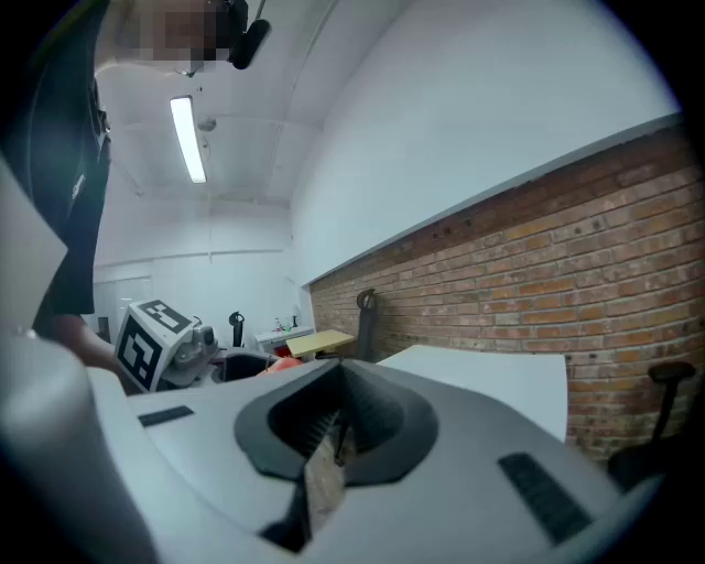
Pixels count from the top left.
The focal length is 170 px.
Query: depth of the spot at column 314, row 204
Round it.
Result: 2.0m
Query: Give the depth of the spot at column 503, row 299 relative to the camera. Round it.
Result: 0.6m
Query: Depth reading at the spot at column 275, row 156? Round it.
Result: 1.9m
